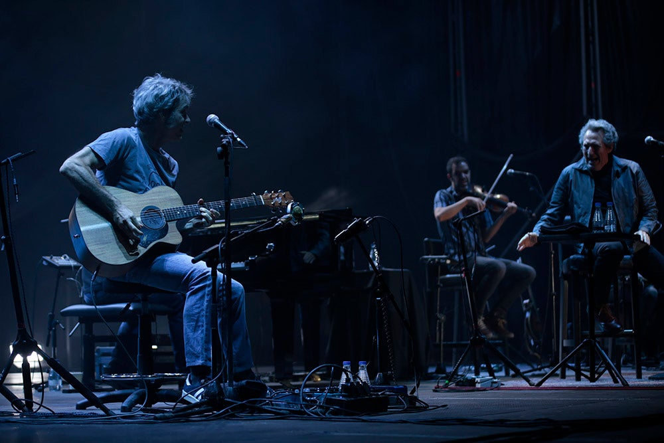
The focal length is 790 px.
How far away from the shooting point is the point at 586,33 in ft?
26.5

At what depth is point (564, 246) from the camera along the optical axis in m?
7.94

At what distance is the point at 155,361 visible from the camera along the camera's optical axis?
19.5 feet

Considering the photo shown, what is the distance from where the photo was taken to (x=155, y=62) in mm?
8109

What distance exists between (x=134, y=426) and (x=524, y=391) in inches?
94.1

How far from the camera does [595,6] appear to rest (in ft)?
26.3

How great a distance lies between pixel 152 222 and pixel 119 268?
294 mm

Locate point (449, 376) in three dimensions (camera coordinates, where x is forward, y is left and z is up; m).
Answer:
(5.00, -0.74, -0.98)

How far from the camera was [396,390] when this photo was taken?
141 inches

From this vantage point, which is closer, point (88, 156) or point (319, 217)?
point (88, 156)

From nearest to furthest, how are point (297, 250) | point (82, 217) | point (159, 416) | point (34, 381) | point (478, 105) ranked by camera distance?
point (159, 416) < point (82, 217) < point (297, 250) < point (34, 381) < point (478, 105)

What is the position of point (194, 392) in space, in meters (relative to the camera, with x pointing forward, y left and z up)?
(3.69, 0.64, -0.79)

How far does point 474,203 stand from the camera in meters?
6.76

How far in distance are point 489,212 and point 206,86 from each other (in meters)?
3.35

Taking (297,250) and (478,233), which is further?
(478,233)

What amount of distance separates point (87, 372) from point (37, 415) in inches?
86.8

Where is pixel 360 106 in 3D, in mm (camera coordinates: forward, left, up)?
(9156, -326, 1327)

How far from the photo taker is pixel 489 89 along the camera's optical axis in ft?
28.0

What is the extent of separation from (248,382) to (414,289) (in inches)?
116

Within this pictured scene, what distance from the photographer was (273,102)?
896cm

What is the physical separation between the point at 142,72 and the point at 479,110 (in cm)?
356

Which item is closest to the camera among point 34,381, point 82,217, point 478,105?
point 82,217

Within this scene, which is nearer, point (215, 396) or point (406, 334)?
point (215, 396)
